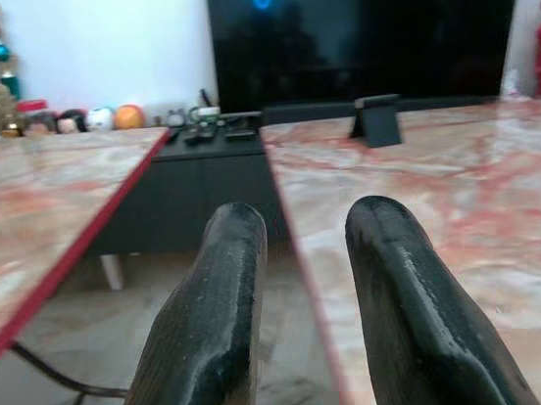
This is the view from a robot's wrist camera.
deeper object, the spot at (13,338) vs the spot at (87,121):
The spot at (87,121).
farther of the spot at (81,156) and the spot at (300,157):
The spot at (81,156).
distance from camera to the spot at (57,120):
146.4 cm.
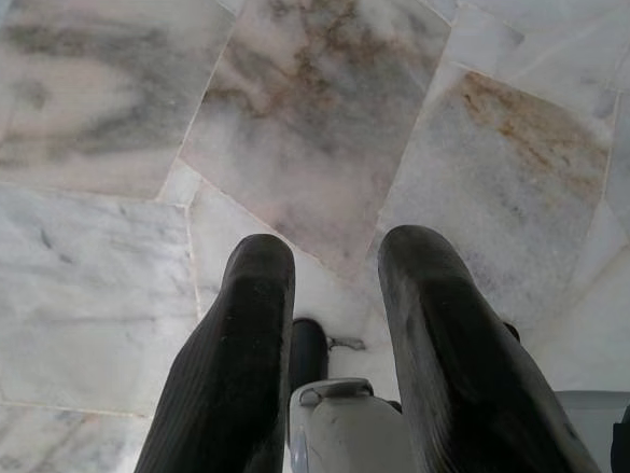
distance from camera to the spot at (49,292):
63.7 cm.
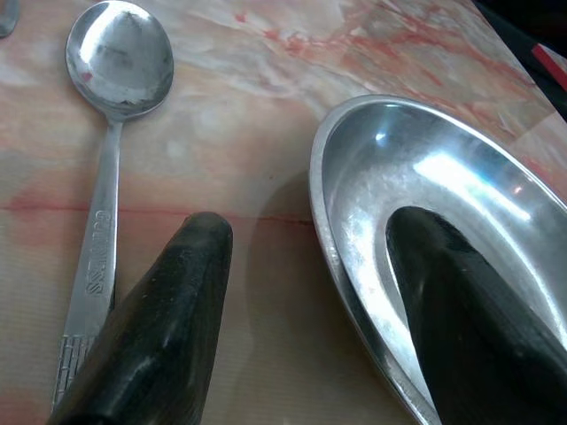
distance from camera to the spot at (220,200):
13.9 cm.
